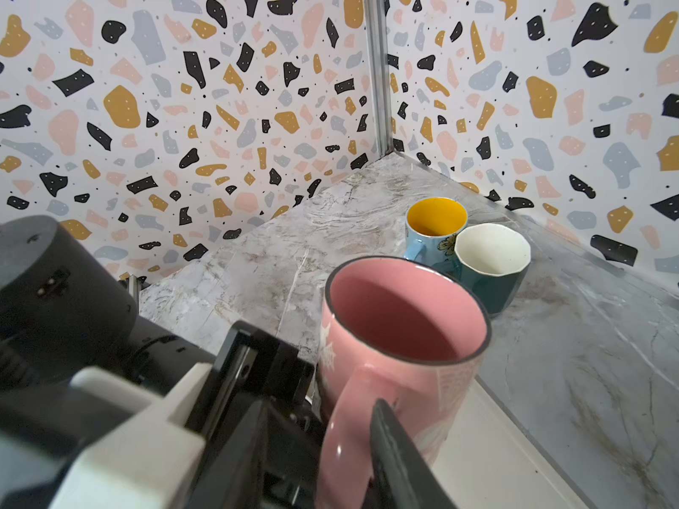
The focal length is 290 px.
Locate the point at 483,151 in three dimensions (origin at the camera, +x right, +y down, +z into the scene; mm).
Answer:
(278, -190, 580)

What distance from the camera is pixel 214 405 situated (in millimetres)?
127

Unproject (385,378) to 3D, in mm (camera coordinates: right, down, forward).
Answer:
(15, 39, 98)

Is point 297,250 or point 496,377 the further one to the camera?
point 297,250

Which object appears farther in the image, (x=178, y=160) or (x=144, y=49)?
(x=178, y=160)

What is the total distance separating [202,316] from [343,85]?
58.0 centimetres

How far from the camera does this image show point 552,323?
0.415 m

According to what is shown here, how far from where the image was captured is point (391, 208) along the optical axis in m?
0.633

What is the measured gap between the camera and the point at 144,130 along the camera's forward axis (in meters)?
0.528

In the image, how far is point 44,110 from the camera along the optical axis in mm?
442

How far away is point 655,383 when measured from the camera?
0.352m

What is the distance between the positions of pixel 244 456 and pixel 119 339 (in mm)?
119

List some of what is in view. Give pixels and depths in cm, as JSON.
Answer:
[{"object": "pink mug", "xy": [438, 387], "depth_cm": 10.0}, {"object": "teal mug", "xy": [495, 286], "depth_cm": 36.1}, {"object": "blue mug", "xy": [419, 246], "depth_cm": 40.8}]

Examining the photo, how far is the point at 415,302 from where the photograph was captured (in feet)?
0.489

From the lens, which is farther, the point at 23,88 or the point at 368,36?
the point at 368,36

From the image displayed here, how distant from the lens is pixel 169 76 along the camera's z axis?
509mm

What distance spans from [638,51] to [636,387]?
357 mm

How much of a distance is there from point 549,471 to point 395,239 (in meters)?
0.366
